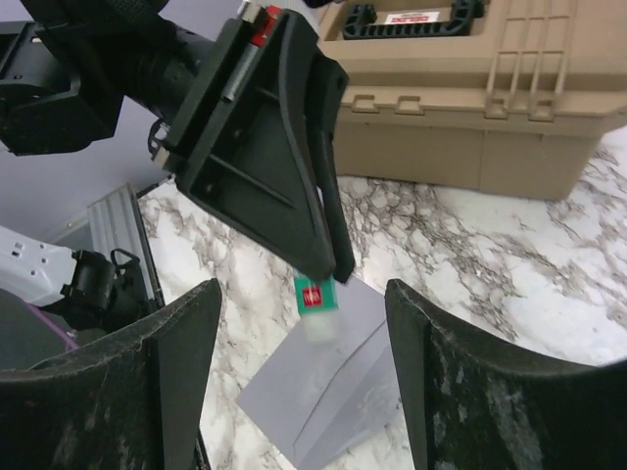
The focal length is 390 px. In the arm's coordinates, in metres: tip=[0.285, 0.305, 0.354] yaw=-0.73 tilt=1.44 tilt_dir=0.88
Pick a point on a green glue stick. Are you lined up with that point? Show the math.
Green glue stick: pixel (316, 299)
Going straight down, the gripper lands at: (323, 317)
Offset right in the image ≈ -0.002 m
Offset up in the image ≈ 0.008 m
Image right, in the arm's axes = (cos(yaw), sin(yaw)) = (cos(-0.73), sin(-0.73)) = (0.745, -0.667)
Image up, in the arm's axes = (-sin(yaw), cos(yaw)) = (0.667, 0.745)
Move = offset right × image right + offset up × image up = -0.002 × (0.745, -0.667) + 0.008 × (0.667, 0.745) = (0.004, 0.007) m
Goal = tip + move = (0.285, 0.305) + (0.004, 0.007) = (0.289, 0.312) m
Length of the move = √(0.004² + 0.007²) = 0.008 m
Lined up (within 0.02 m)? 0.008 < 0.02, so yes
